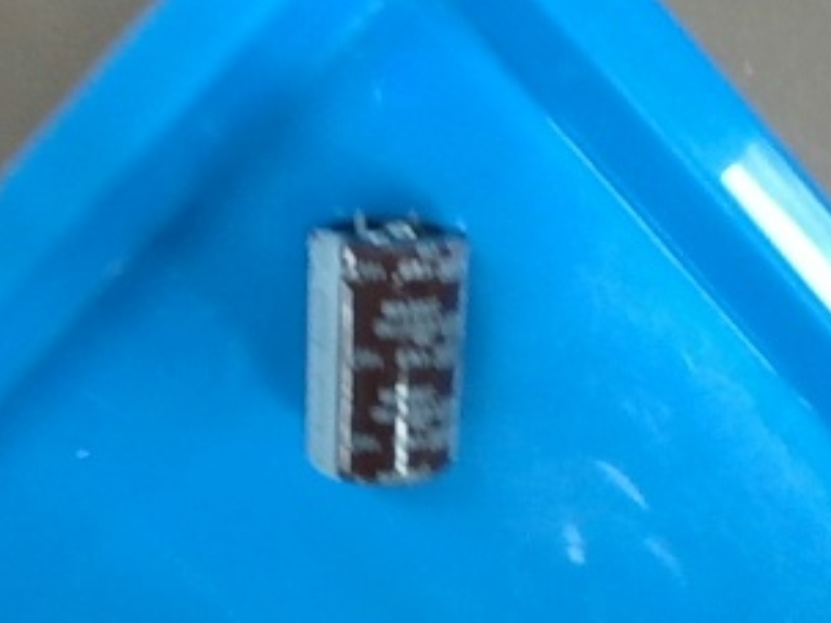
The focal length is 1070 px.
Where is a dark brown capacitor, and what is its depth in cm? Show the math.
Location: (388, 352)
Edges: (307, 348), (461, 353)
Size in the image = sqrt((461 - 307)**2 + (353 - 348)**2) = 154 px
Actual size ~ 2.8 cm
Depth = focal length * actual size / size in the image = 1070 * 2.8 / 154 = 19.5 cm
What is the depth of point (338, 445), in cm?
19.7
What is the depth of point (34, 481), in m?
0.235
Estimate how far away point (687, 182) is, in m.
0.182
